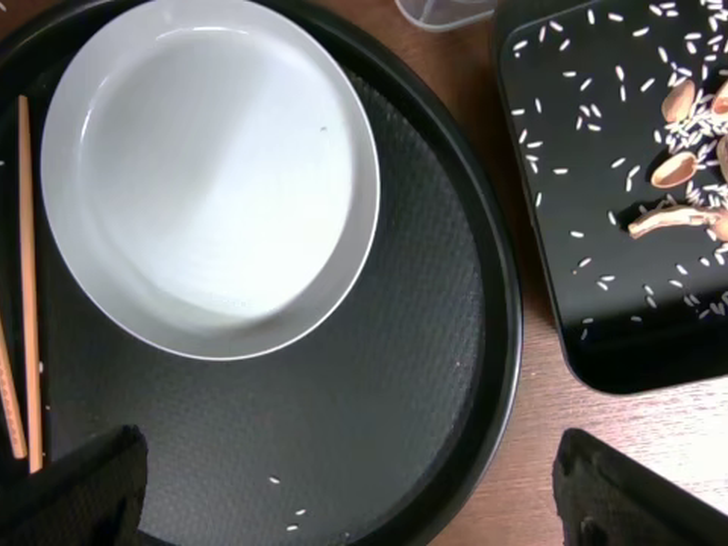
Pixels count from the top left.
from the fingertips, is the shallow black tray near (633,357) under 4.7 inches away -> No.
How far do the fingertips need to slide left or right to match up with the round black tray near (357,417)? -> Right by 0.2 inches.
What advance is still needed to bring the fingertips level with the round black tray near (357,417)? -> Approx. 6.1 inches.
